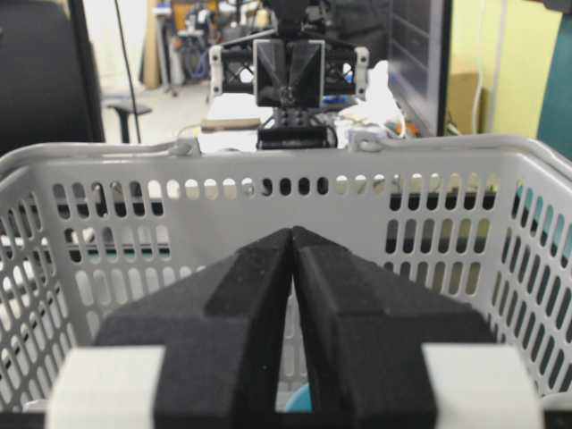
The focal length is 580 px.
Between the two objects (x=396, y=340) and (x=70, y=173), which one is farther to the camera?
(x=70, y=173)

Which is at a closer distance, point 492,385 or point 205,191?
point 492,385

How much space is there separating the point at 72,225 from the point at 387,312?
0.41m

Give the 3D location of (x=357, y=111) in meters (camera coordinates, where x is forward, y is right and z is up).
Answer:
(1.092, 0.142, 0.210)

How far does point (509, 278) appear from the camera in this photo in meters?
0.44

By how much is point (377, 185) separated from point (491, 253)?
10.6cm

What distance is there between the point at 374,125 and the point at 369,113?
62mm

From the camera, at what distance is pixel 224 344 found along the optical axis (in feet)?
0.28

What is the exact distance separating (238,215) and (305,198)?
0.05 meters

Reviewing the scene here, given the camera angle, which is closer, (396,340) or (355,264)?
(396,340)

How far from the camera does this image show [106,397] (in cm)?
8.0

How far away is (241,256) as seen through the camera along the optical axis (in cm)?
12.4

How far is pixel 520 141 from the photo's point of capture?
428mm

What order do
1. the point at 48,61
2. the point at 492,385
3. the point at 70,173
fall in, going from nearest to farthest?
1. the point at 492,385
2. the point at 70,173
3. the point at 48,61

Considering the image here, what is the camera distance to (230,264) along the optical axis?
119 millimetres

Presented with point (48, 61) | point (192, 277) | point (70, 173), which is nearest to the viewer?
point (192, 277)

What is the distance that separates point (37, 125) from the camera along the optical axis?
109.6 centimetres

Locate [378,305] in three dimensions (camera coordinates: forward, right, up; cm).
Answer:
(9.2, 1.5, -1.3)

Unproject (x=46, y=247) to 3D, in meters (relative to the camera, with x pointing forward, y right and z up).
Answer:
(0.450, -0.183, -0.019)

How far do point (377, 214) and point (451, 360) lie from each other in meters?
0.38

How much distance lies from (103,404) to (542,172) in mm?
382

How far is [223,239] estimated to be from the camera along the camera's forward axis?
0.46 m

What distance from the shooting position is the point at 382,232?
461 mm
